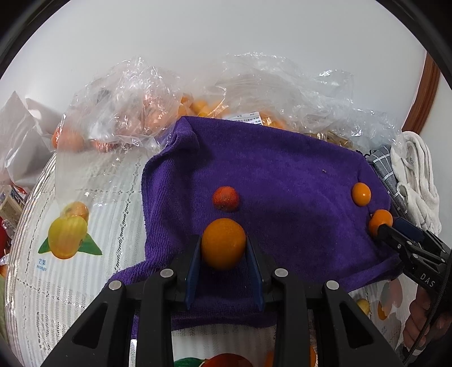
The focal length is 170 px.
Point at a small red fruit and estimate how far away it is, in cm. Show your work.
Location: (225, 198)
Opposite edges: (213, 194), (239, 202)
Apparent size = sqrt((239 - 213)**2 + (202 - 194)**2) = 27 px
True size ~ 2.4 cm
Depth = focal length * true size / apparent size = 170 * 2.4 / 27 = 15.1 cm
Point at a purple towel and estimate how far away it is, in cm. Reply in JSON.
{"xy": [282, 175], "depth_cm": 21.0}
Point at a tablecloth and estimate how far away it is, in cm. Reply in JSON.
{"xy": [93, 254], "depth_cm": 11.5}
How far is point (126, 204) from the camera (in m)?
0.153
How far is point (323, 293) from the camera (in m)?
0.060
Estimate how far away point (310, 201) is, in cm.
19.0
